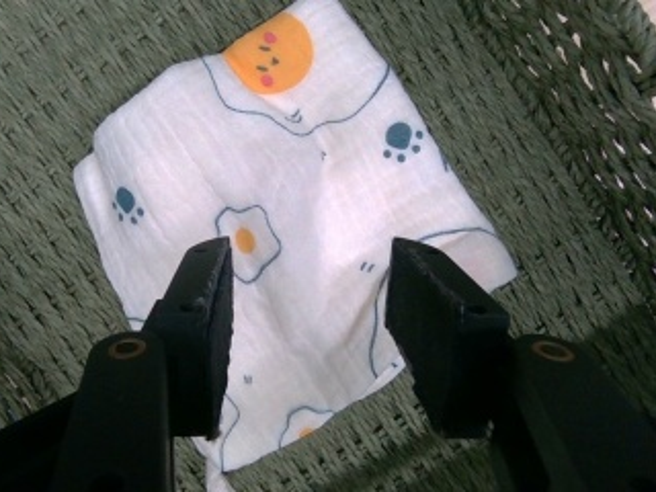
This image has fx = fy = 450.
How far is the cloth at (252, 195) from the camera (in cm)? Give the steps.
True size ≈ 15.3 cm
Edges: (172, 69), (376, 389)
Size in pixels = sqrt((376 - 172)^2 + (389 - 69)^2) = 379 px
Depth = focal length * true size / size in pixels = 450 * 15.3 / 379 = 18.2 cm
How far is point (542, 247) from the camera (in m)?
0.192
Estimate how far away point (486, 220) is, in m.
0.179
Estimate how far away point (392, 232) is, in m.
0.181
